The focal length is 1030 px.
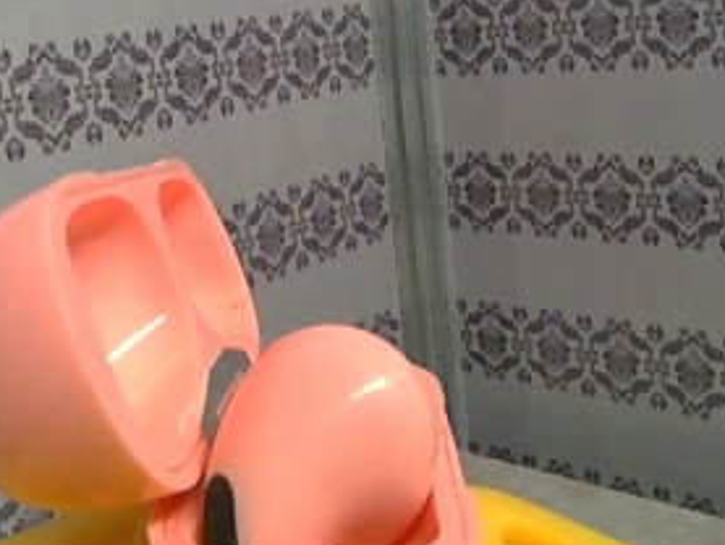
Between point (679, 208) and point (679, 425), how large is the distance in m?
0.173

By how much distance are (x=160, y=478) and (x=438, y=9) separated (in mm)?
827

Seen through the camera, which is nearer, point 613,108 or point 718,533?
point 718,533

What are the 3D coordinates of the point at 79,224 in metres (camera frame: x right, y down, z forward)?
(-0.020, -0.003, 0.071)

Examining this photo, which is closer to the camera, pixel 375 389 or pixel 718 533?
pixel 375 389

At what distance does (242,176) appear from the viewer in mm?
771

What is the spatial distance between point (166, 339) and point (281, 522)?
1.9 centimetres

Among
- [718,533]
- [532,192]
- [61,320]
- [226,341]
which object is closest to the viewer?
[61,320]

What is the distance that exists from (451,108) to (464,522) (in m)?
0.824

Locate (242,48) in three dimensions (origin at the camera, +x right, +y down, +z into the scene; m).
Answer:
(-0.090, -0.168, 0.757)

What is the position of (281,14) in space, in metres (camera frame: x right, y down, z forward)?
(-0.063, -0.200, 0.785)

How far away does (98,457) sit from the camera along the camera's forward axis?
6.3 centimetres

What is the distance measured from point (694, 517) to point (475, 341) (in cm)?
25.1

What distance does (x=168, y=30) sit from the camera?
705mm

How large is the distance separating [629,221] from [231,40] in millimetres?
332

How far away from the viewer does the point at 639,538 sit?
2.374 ft

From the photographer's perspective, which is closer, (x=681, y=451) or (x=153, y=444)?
(x=153, y=444)

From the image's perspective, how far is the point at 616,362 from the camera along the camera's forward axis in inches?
33.17

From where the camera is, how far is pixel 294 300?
0.827m

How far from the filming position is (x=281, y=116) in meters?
0.796

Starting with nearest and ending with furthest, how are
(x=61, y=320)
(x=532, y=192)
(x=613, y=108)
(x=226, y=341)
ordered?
1. (x=61, y=320)
2. (x=226, y=341)
3. (x=613, y=108)
4. (x=532, y=192)

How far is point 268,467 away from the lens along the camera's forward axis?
67 mm

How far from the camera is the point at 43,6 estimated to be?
0.627m
